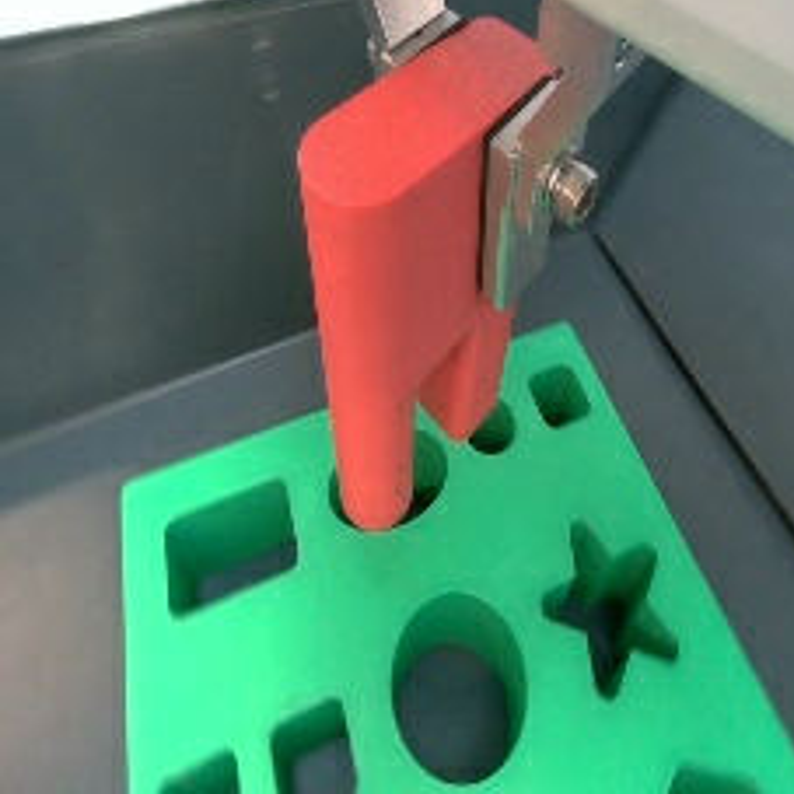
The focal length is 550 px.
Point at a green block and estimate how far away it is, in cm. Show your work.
Location: (543, 529)
Edge pixels: (124, 561), (694, 561)
Apparent size = 694 - 124 = 570 px
Physical size: about 24.4 cm
Distance from the camera = focal length * physical size / apparent size = 550 * 24.4 / 570 = 23.5 cm
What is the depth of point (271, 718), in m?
0.201
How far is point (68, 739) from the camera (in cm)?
23.7
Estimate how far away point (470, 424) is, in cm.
18.9
